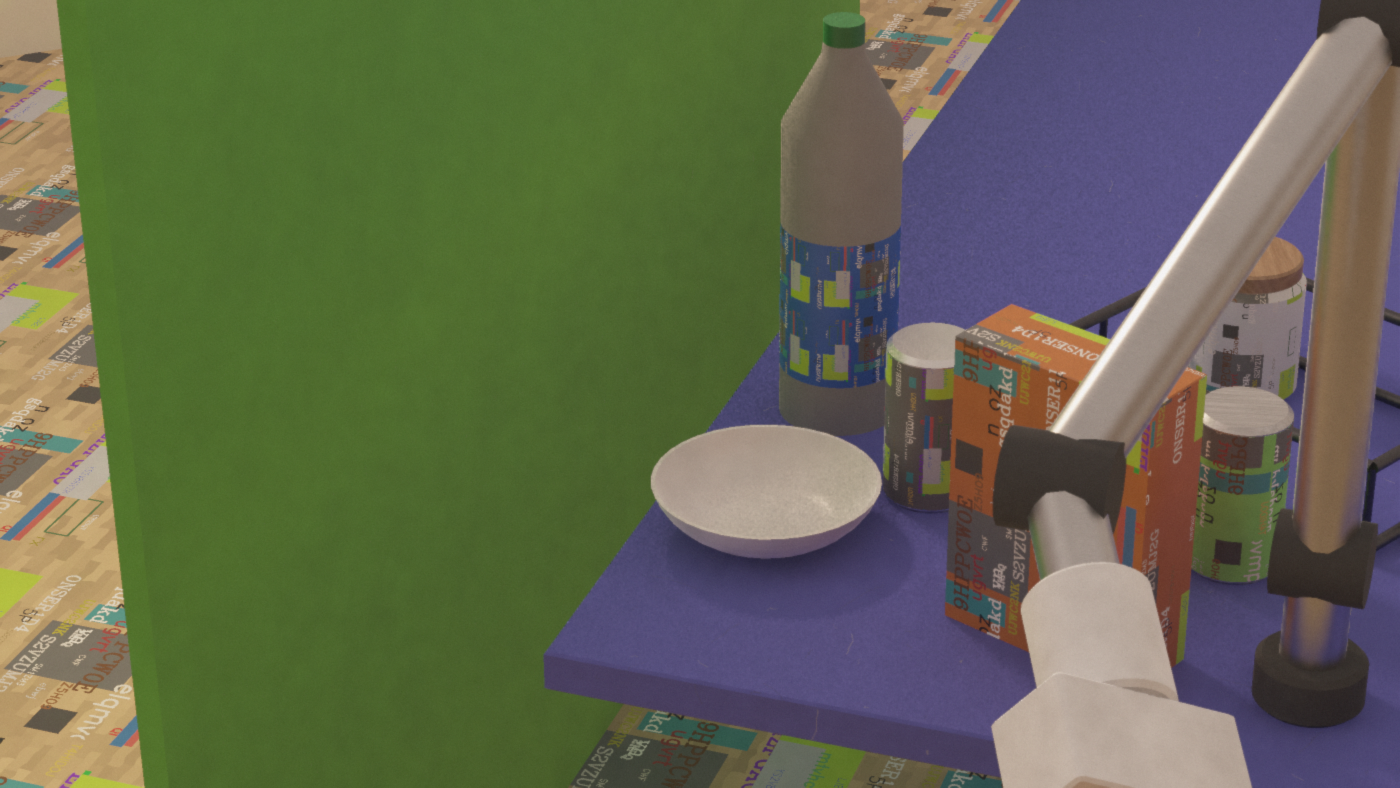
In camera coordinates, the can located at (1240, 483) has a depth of 2.0 m.
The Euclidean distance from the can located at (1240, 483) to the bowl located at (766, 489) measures 0.3 m.
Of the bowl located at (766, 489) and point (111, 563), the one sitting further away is point (111, 563).
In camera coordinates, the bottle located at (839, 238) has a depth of 2.2 m.
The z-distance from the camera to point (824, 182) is 2.2 m.
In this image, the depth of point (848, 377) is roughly 2.2 m.
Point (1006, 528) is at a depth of 2.0 m.
